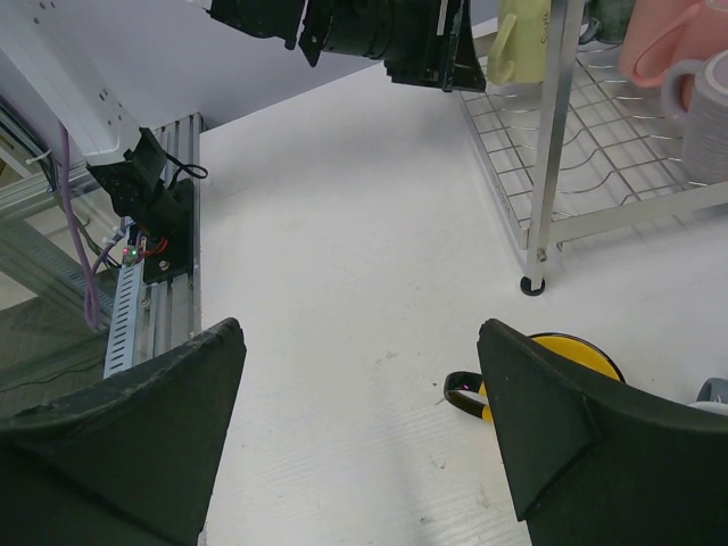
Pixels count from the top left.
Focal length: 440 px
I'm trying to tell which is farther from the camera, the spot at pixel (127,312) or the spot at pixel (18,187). spot at pixel (18,187)
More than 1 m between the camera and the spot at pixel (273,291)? no
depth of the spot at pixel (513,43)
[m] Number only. 0.53
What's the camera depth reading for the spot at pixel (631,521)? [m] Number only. 0.07
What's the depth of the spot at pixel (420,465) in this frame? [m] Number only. 0.37
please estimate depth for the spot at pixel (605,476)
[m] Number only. 0.07
